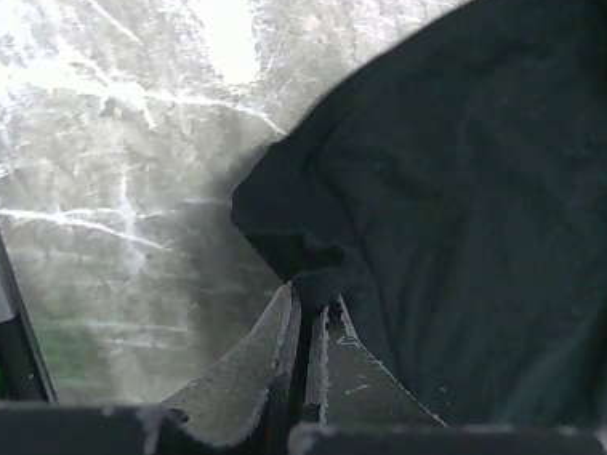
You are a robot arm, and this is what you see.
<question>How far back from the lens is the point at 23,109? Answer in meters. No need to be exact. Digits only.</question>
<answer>0.26</answer>
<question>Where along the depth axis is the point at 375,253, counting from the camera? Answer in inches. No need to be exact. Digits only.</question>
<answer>12</answer>
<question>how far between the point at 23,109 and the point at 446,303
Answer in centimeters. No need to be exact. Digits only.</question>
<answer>22</answer>
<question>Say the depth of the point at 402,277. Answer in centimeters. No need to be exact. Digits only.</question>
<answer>32</answer>
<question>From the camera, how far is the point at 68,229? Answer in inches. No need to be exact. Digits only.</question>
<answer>11</answer>
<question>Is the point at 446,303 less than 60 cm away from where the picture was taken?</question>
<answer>Yes.</answer>
